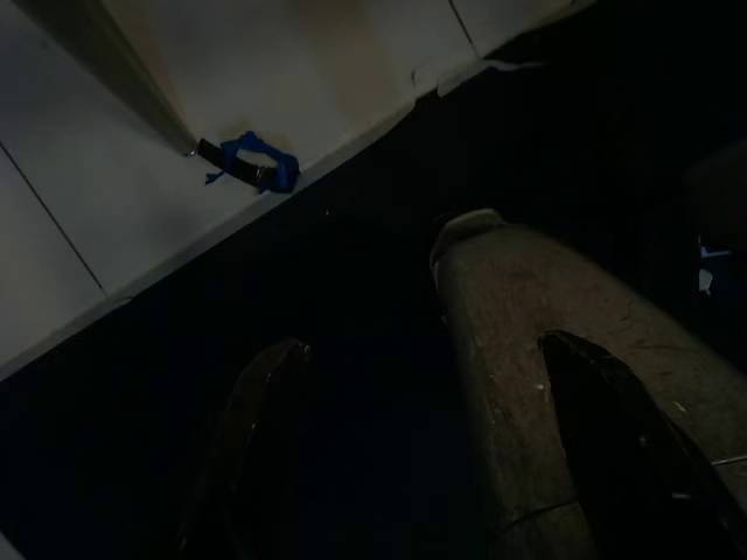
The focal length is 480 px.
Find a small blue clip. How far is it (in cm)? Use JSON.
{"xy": [251, 165], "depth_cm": 40.6}
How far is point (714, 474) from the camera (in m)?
0.07
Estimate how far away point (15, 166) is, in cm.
39.0
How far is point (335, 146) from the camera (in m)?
0.42
